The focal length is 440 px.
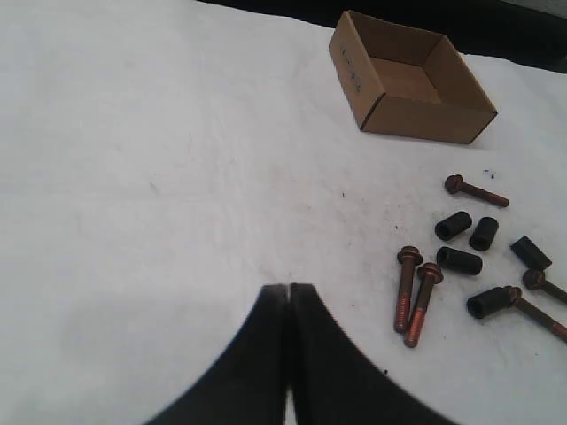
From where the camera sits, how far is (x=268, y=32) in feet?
1.742

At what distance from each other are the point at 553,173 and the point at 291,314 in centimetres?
54.3

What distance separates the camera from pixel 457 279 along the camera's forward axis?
36.8 centimetres

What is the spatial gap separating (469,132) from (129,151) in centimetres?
36.1

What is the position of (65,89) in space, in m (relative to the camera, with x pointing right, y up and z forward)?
(-0.179, 0.085, 0.361)

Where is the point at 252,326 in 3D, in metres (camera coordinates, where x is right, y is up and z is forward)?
(-0.007, -0.028, 0.091)

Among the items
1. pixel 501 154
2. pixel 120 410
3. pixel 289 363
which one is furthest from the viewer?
pixel 501 154

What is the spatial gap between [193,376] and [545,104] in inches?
25.21

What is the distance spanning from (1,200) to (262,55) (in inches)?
12.12

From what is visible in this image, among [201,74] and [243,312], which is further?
[201,74]

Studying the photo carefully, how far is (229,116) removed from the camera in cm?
40.8

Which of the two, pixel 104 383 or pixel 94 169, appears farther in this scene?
pixel 94 169

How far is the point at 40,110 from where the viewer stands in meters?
0.340

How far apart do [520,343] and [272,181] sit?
9.25 inches

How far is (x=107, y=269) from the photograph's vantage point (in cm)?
27.5

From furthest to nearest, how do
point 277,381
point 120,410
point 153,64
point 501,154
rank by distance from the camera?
point 501,154 → point 153,64 → point 120,410 → point 277,381

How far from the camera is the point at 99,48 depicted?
40.9 cm

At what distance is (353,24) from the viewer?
0.531m

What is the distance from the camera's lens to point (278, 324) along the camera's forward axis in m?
0.092

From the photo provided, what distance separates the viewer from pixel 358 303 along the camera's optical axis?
0.319 metres

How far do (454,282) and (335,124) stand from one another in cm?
19.3

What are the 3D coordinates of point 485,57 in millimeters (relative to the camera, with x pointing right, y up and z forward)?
(319, 215, 699)

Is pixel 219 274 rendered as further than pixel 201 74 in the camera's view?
No
